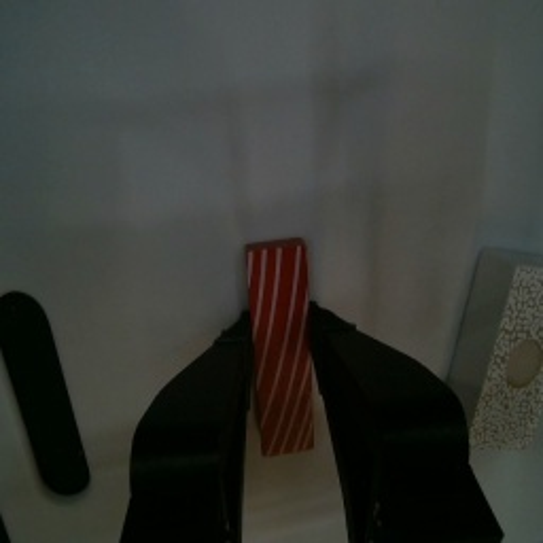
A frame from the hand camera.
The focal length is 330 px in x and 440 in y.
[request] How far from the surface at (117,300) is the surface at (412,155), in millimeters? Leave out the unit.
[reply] 113
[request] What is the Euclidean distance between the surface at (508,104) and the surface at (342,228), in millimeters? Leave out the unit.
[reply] 67
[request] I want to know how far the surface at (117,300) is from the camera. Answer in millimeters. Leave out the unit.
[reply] 120
